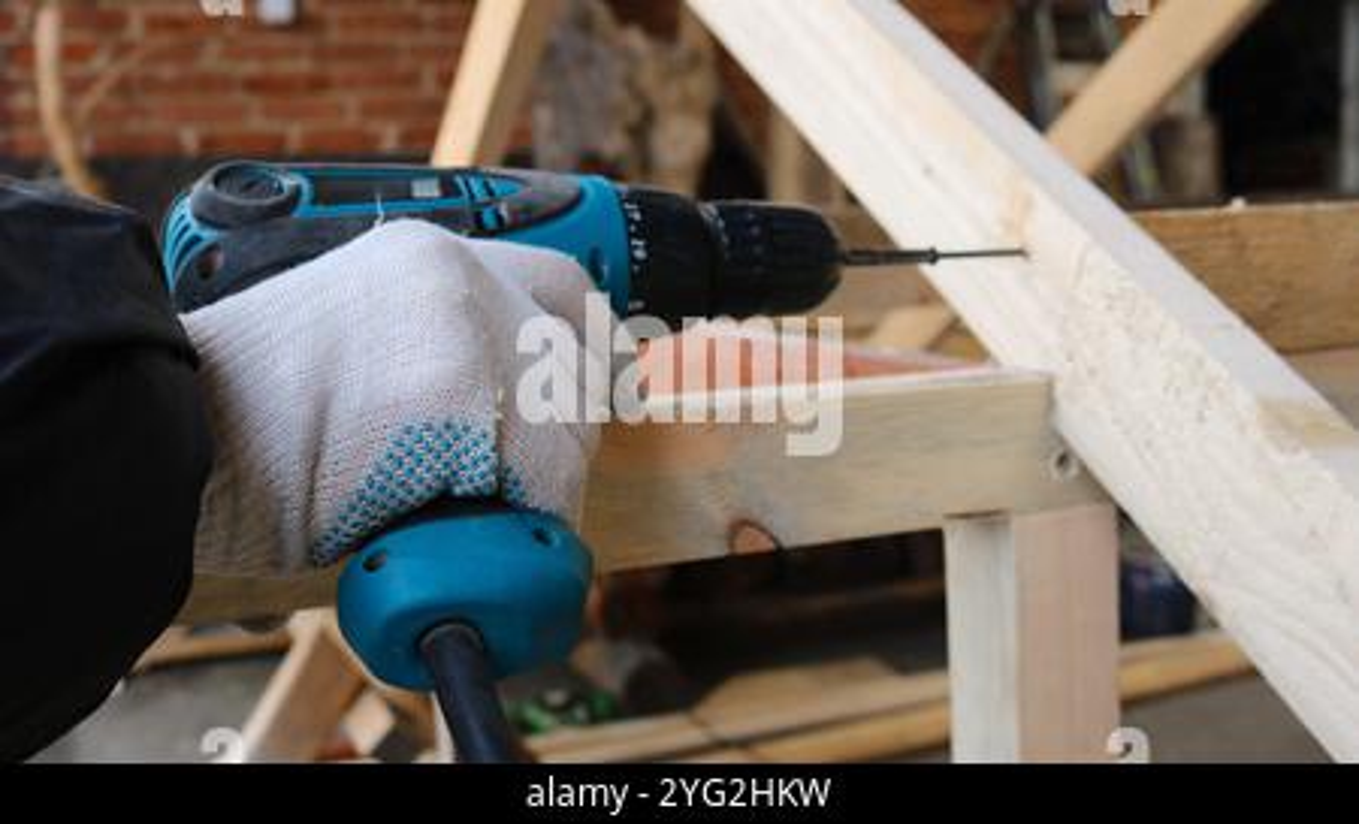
(1) What's the length of the vector from the drill bit located at (919,255) to the wooden plank located at (789,496)? Give it in inches. No need to be exact. Use a full sentence.
Solution: The Euclidean distance from the drill bit located at (919,255) to the wooden plank located at (789,496) measures 5 inches.
(2) what is distance of the wooden plank located at (789,496) to the camera
Give it in inches. No need to be exact. Use a full sentence.
Solution: From the lens, the wooden plank located at (789,496) is about 33 inches away.
(3) How far does the camera sit from the white knitted glove? Give it in inches. No need to be exact. Use a full sentence.
Solution: The white knitted glove sits 27 inches from the camera.
(4) What is the depth value of the drill bit? Give it in inches. No need to be exact. Use a full sentence.
Solution: The drill bit has a depth from the camera of 35 inches.
(5) Range to pixel (801,101)? Give it in inches. No need to be exact. Use a full sentence.
Solution: The z-distance from the camera to pixel (801,101) is 38 inches.
